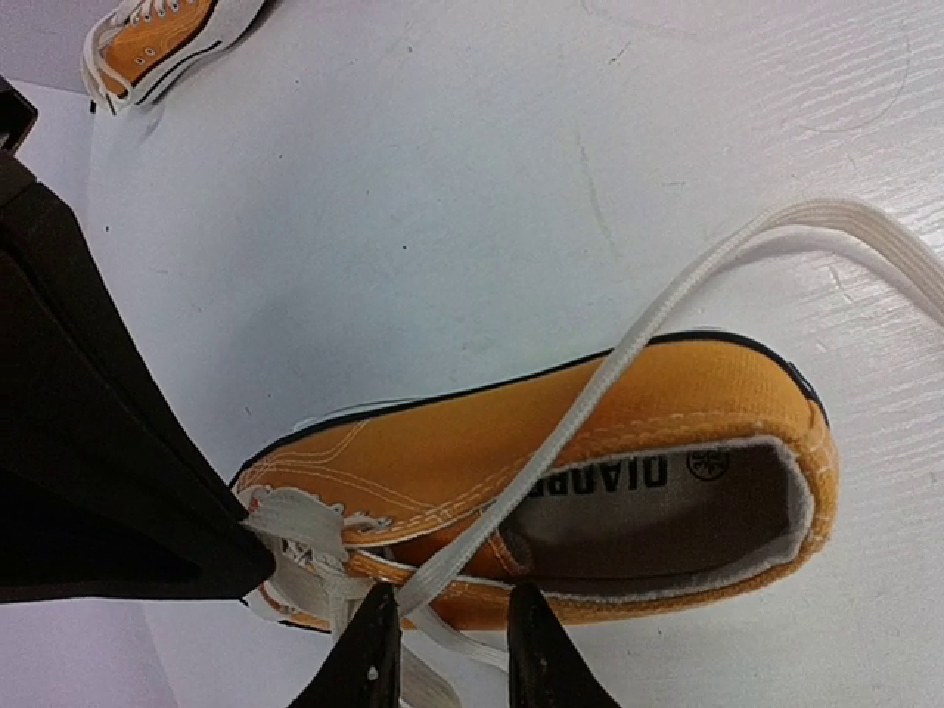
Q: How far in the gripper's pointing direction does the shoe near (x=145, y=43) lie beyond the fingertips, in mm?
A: 263
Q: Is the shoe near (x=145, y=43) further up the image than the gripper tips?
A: yes
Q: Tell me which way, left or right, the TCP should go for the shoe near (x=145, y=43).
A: left
